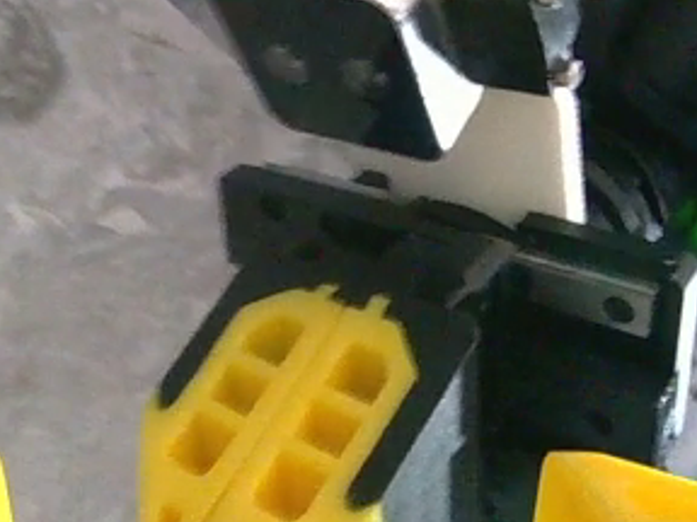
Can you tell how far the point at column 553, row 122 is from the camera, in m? 0.180 m.
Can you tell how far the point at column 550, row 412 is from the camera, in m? 0.198 m.
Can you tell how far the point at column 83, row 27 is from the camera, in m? 0.632 m.
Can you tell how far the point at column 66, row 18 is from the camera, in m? 0.626 m.
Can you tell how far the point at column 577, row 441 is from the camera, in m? 0.198 m.
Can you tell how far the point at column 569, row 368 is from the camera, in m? 0.193 m.
